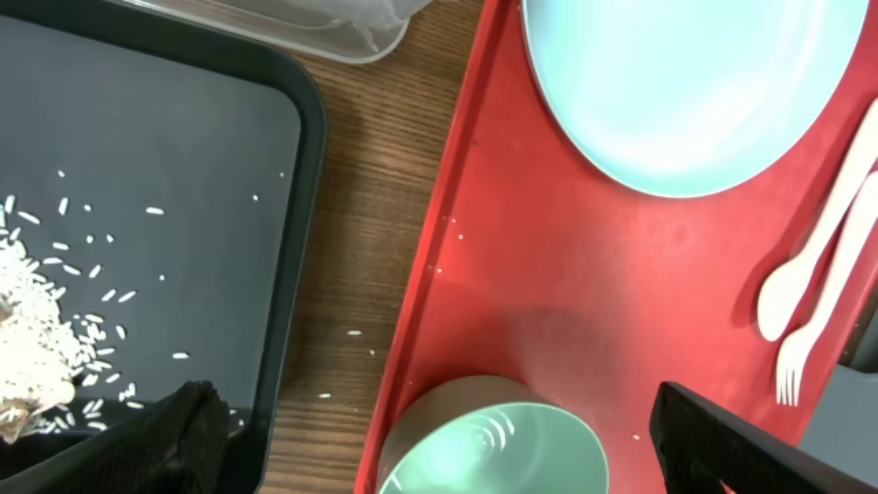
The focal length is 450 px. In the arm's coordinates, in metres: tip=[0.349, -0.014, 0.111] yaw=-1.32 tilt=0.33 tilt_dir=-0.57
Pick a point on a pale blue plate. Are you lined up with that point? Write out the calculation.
Pale blue plate: pixel (687, 83)
Going straight down, the gripper lands at: (374, 261)
Offset right in the image ≈ 0.160 m
Offset up in the image ≈ 0.086 m
Image right, in the arm's axes = (cos(yaw), sin(yaw)) = (cos(-1.32), sin(-1.32)) = (0.248, -0.969)
Image up, in the arm's axes = (-sin(yaw), cos(yaw)) = (0.969, 0.248)
Move = offset right · image right + offset up · image up = 0.160 · (0.248, -0.969) + 0.086 · (0.969, 0.248) = (0.123, -0.134) m
Goal = tip + move = (0.349, -0.014) + (0.123, -0.134) = (0.472, -0.148) m
Distance to move = √(0.123² + (-0.134)²) = 0.182 m
Lined up (within 0.02 m)? 0.182 ≥ 0.02, so no
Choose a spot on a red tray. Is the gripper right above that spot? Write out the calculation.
Red tray: pixel (583, 286)
Going straight down, the gripper lands at: (374, 261)
Offset right in the image ≈ 0.113 m
Offset up in the image ≈ -0.021 m
Image right, in the arm's axes = (cos(yaw), sin(yaw)) = (cos(-1.32), sin(-1.32)) = (0.248, -0.969)
Image up, in the arm's axes = (-sin(yaw), cos(yaw)) = (0.969, 0.248)
Move = offset right · image right + offset up · image up = 0.113 · (0.248, -0.969) + (-0.021) · (0.969, 0.248) = (0.008, -0.115) m
Goal = tip + move = (0.349, -0.014) + (0.008, -0.115) = (0.357, -0.129) m
Distance to move = √(0.008² + (-0.115)²) = 0.115 m
Lined up (within 0.02 m)? 0.115 ≥ 0.02, so no
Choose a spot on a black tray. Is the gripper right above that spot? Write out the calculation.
Black tray: pixel (159, 107)
Going straight down, the gripper lands at: (374, 261)
Offset right in the image ≈ -0.084 m
Offset up in the image ≈ 0.068 m
Image right, in the arm's axes = (cos(yaw), sin(yaw)) = (cos(-1.32), sin(-1.32)) = (0.248, -0.969)
Image up, in the arm's axes = (-sin(yaw), cos(yaw)) = (0.969, 0.248)
Move = offset right · image right + offset up · image up = -0.084 · (0.248, -0.969) + 0.068 · (0.969, 0.248) = (0.045, 0.098) m
Goal = tip + move = (0.349, -0.014) + (0.045, 0.098) = (0.394, 0.084) m
Distance to move = √(0.045² + 0.098²) = 0.108 m
Lined up (within 0.02 m)? 0.108 ≥ 0.02, so no
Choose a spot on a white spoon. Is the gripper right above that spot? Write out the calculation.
White spoon: pixel (785, 286)
Going straight down, the gripper lands at: (374, 261)
Offset right in the image ≈ 0.245 m
Offset up in the image ≈ -0.027 m
Image right, in the arm's axes = (cos(yaw), sin(yaw)) = (cos(-1.32), sin(-1.32)) = (0.248, -0.969)
Image up, in the arm's axes = (-sin(yaw), cos(yaw)) = (0.969, 0.248)
Move = offset right · image right + offset up · image up = 0.245 · (0.248, -0.969) + (-0.027) · (0.969, 0.248) = (0.035, -0.244) m
Goal = tip + move = (0.349, -0.014) + (0.035, -0.244) = (0.384, -0.258) m
Distance to move = √(0.035² + (-0.244)²) = 0.246 m
Lined up (within 0.02 m)? 0.246 ≥ 0.02, so no
